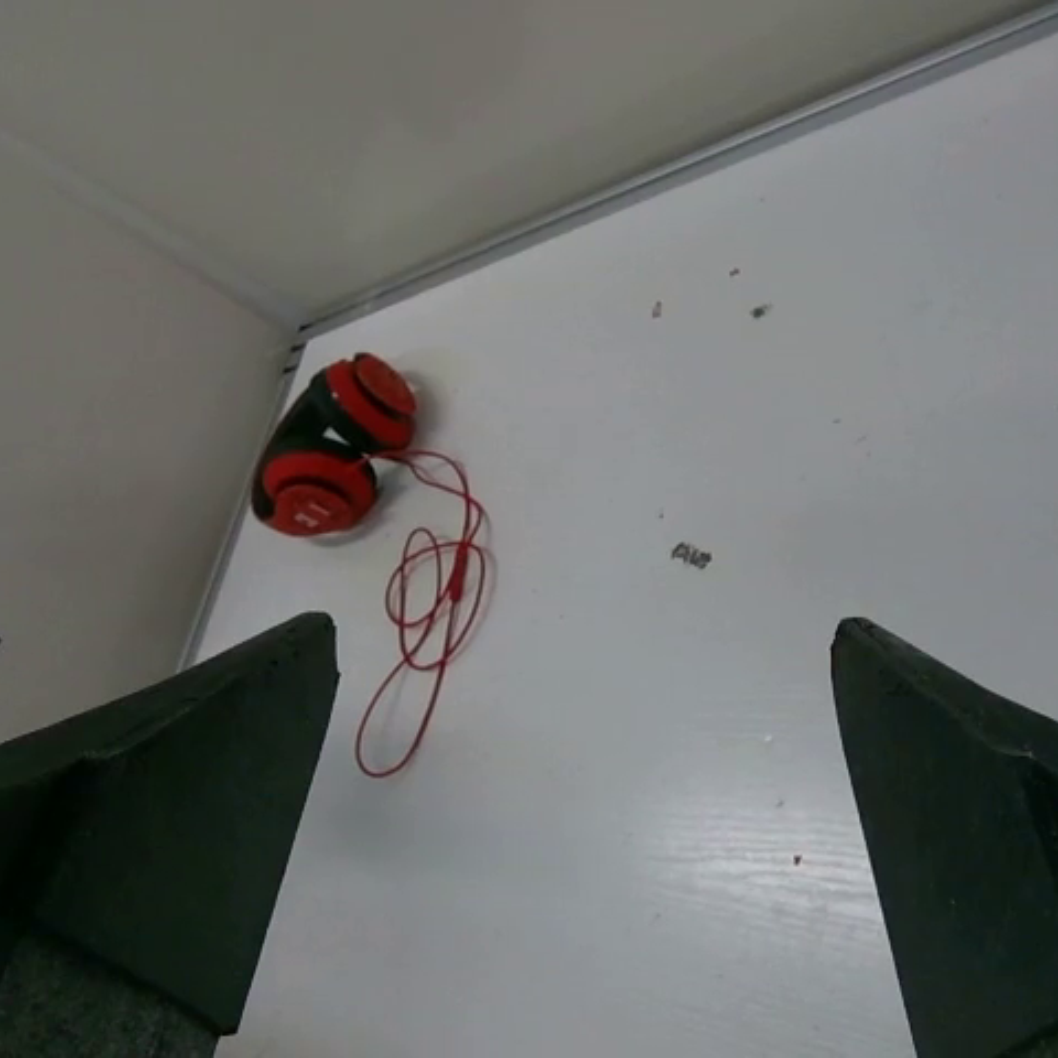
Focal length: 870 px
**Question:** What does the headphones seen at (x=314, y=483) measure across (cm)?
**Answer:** Approximately 8.3 centimetres.

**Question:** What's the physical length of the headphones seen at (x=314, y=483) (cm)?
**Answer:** Approximately 15.7 centimetres.

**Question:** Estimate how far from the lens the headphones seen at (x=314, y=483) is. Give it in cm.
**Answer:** Approximately 67.3 centimetres.

